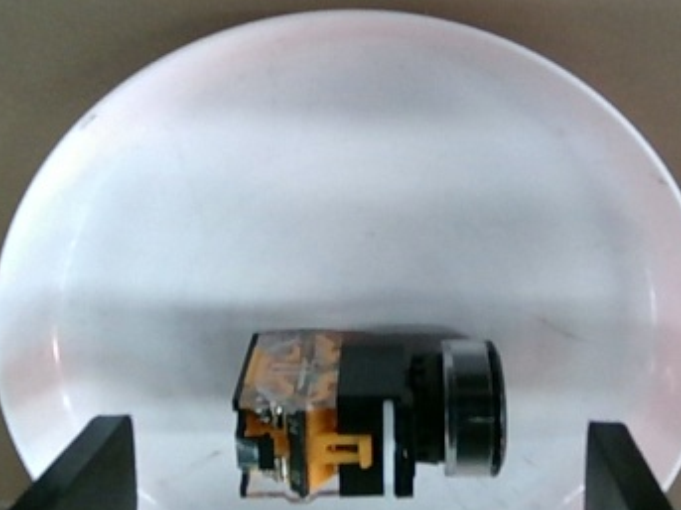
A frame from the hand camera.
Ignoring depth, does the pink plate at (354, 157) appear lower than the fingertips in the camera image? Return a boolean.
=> False.
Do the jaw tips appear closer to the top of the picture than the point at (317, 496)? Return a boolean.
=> True.
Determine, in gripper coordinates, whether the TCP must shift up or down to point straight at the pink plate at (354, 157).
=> It's up.
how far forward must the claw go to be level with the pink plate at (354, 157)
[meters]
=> Around 0.042 m forward.
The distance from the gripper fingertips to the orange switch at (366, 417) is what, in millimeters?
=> The gap is 20 mm.
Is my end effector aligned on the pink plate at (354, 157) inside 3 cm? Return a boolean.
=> False
